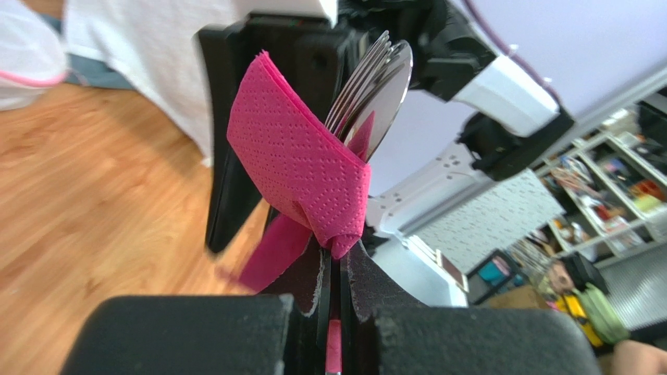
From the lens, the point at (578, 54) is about 25.4 inches away.
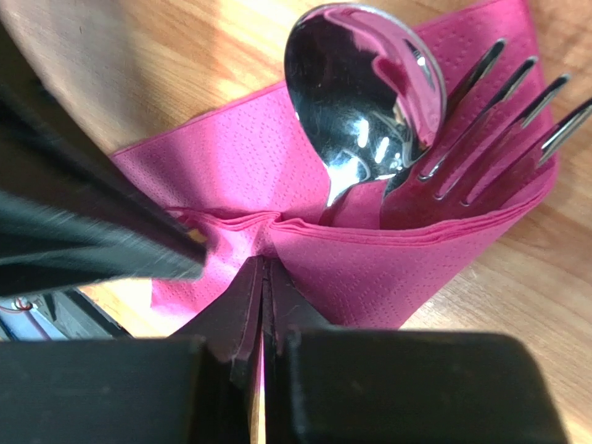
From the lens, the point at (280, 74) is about 4.1 inches away.
